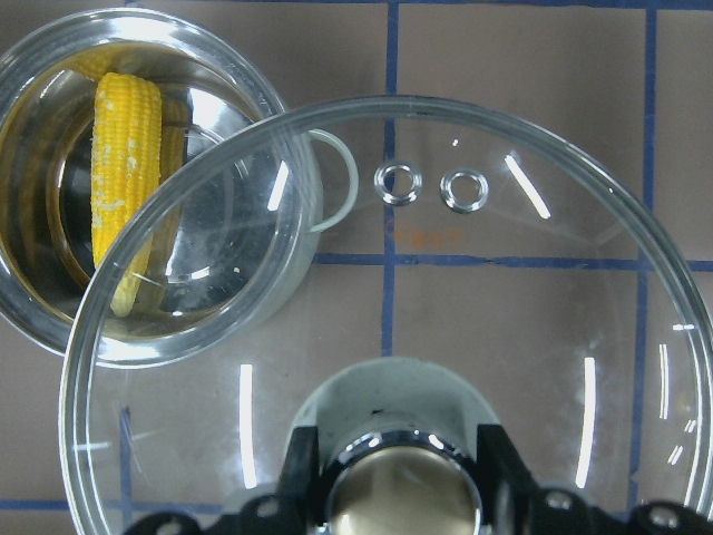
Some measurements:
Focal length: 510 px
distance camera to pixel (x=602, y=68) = 468 mm
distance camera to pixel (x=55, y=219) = 416 mm
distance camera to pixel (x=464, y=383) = 158 mm
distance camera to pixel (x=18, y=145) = 367 mm
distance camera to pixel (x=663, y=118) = 469 mm
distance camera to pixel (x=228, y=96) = 397 mm
